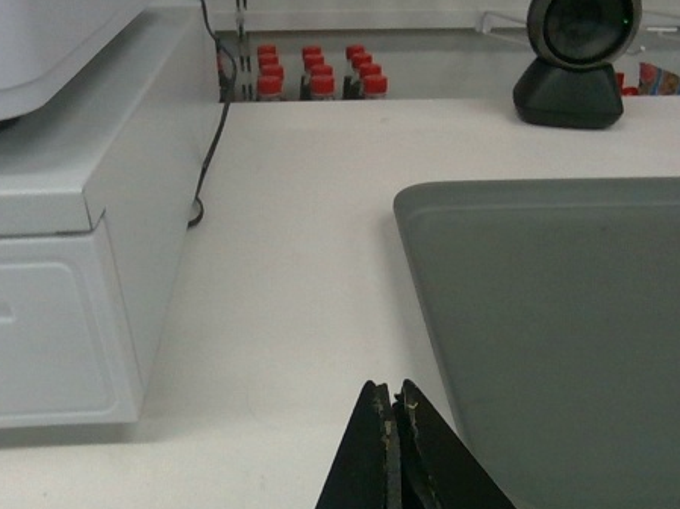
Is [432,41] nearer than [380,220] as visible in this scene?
No

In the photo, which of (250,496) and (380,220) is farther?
(380,220)

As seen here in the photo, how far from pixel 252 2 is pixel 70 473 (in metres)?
0.959

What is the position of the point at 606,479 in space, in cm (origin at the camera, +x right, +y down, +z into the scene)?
(9.8, 8.3, 22.3)

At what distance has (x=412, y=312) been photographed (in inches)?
12.59

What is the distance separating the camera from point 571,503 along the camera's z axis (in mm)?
214

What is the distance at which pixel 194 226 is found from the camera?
1.309ft

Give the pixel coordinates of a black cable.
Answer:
[218, 134]

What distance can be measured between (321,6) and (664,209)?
0.782m

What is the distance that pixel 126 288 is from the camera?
0.702 ft

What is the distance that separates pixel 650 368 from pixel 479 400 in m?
0.085

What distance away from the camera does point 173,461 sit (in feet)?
0.756

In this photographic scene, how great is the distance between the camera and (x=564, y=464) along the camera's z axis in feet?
0.749

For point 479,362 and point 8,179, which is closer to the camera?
point 8,179

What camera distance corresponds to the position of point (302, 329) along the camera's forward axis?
305 mm

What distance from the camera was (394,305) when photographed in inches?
12.81

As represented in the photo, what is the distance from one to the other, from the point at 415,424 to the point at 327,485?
0.055 feet

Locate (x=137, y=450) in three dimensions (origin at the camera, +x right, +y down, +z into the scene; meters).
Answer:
(-0.079, 0.077, 0.234)
